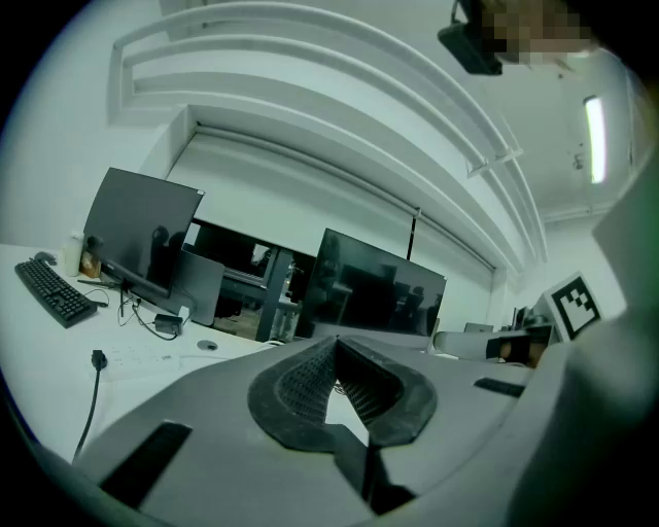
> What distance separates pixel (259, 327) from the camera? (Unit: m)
approx. 0.787 m
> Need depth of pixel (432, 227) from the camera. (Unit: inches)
approx. 46.9 in
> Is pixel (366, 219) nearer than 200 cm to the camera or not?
yes
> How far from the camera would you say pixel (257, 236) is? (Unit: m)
approx. 0.781 m
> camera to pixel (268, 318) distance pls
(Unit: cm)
approx. 80.6 cm
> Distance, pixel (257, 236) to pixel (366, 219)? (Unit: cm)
approx. 66.8 cm
